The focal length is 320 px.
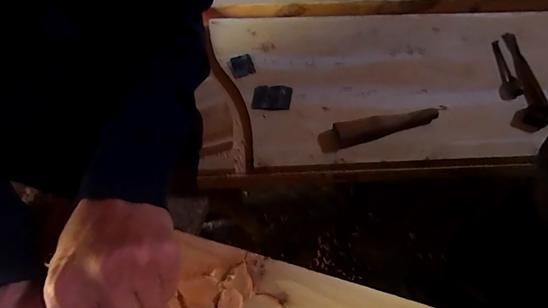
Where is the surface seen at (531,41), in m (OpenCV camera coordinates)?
(0.713, -0.312, 0.893)

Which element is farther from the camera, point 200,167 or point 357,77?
point 357,77

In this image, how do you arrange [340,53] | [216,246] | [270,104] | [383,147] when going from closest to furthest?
[216,246] < [383,147] < [270,104] < [340,53]

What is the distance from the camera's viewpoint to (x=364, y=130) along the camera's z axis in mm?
763

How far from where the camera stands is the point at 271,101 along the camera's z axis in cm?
85.7

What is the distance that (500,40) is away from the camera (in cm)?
90.6

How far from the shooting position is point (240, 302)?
23.1cm

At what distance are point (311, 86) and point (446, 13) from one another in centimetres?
51.2

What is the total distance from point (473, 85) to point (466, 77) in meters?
0.029

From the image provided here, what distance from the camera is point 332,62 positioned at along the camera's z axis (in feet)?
3.076

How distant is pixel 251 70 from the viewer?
92.6 centimetres

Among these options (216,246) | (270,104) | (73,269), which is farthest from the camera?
(270,104)

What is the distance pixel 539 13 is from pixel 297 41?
0.710 metres

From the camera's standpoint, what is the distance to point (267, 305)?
0.226m

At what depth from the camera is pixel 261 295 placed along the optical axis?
0.230 metres

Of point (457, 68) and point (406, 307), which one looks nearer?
point (406, 307)

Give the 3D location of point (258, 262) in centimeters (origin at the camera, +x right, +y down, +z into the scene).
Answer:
(-1.2, 8.1, 24.0)

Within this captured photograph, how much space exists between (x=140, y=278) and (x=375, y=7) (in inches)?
43.31

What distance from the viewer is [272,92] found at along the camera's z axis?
87.0 centimetres

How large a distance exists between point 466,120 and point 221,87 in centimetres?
64.5

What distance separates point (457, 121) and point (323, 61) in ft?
1.272

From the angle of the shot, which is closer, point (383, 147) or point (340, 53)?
point (383, 147)

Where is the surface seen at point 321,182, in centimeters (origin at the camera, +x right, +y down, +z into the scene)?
(11.5, 6.9, 77.9)
